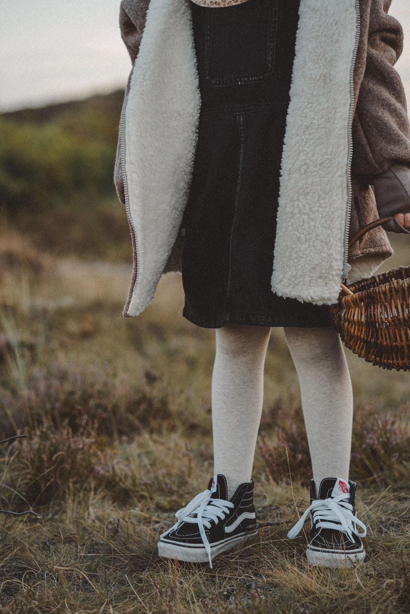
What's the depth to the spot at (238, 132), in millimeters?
1004
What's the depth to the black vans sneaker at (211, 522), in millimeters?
1035
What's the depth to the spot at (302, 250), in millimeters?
944
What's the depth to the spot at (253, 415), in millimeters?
1085
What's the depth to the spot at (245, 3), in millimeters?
1004
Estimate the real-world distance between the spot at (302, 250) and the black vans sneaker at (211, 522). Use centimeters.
43.2
